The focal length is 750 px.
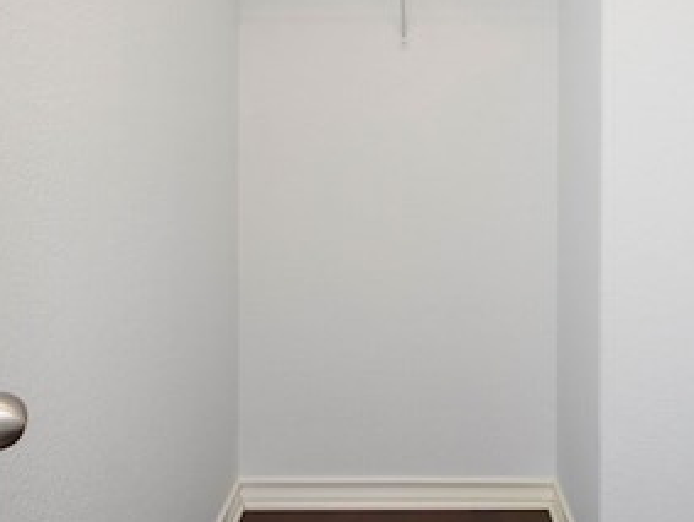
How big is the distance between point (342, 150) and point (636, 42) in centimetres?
100

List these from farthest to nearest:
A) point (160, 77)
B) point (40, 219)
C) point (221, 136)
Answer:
point (221, 136), point (160, 77), point (40, 219)

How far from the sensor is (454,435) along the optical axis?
2499 millimetres

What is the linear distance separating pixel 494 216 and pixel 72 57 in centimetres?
151

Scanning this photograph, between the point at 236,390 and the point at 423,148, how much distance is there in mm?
971

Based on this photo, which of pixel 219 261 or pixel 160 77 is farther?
pixel 219 261

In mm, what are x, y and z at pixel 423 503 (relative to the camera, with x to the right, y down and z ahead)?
(251, 751, 2521)

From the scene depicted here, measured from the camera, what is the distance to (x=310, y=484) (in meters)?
2.55

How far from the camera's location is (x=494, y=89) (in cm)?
231

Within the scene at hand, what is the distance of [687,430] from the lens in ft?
6.06

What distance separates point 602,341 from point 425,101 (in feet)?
3.08

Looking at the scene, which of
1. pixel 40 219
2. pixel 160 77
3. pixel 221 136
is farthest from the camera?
pixel 221 136

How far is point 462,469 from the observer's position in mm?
2513

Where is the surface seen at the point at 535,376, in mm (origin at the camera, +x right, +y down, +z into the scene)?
(610, 356, 2449)

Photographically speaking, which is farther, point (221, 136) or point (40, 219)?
point (221, 136)

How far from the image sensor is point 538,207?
7.76 feet

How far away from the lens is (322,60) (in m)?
2.33

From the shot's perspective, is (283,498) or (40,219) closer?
(40,219)

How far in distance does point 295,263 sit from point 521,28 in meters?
1.04

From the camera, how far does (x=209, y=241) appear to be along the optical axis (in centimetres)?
208

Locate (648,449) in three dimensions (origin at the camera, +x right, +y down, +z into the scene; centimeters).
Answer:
(74, 45, 187)

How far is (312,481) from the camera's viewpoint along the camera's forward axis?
100 inches

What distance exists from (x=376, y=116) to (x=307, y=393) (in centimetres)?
92
